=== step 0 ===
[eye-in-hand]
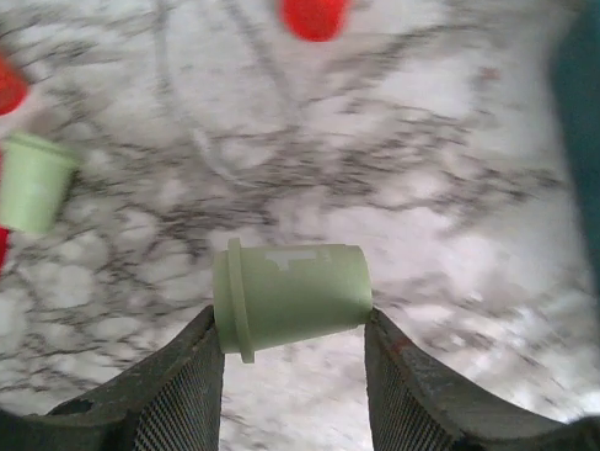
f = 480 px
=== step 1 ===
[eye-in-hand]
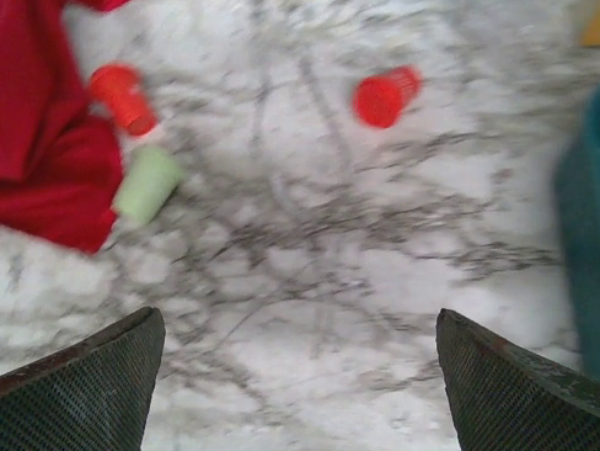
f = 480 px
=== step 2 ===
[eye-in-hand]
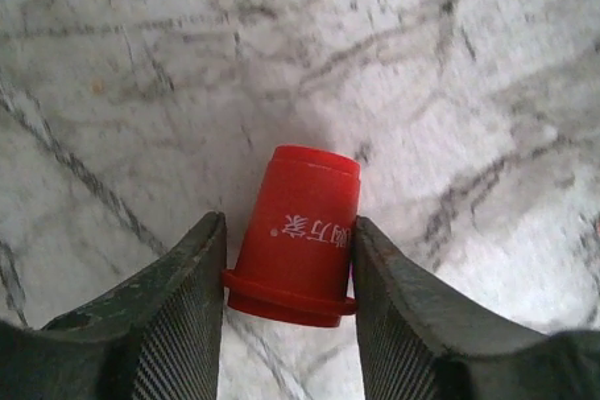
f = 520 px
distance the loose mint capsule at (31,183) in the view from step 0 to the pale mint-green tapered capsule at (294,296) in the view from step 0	15.5 cm.
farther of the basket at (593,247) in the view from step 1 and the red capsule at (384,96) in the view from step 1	The red capsule.
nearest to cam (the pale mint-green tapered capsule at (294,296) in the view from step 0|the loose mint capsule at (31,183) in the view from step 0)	The pale mint-green tapered capsule.
